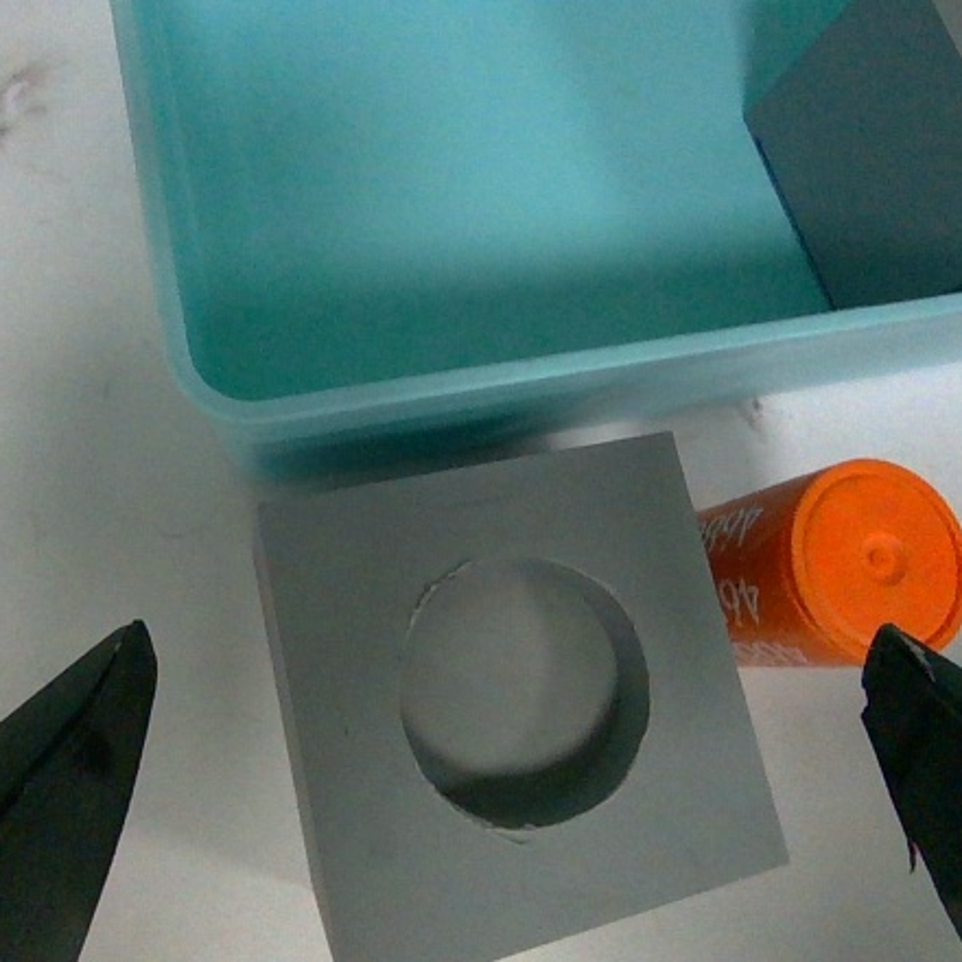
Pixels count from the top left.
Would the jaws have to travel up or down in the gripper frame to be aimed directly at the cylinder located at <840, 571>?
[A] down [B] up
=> A
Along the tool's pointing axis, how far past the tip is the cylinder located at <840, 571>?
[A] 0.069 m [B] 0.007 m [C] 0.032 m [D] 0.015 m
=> A
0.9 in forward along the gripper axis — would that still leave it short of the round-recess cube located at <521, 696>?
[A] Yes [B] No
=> A
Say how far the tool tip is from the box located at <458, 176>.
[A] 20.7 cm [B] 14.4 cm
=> A
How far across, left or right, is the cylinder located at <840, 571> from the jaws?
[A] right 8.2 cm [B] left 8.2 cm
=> A
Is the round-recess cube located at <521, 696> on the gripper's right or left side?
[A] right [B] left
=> A
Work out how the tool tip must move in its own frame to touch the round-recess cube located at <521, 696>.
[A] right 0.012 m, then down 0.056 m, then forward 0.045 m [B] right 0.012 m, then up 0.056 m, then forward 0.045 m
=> A
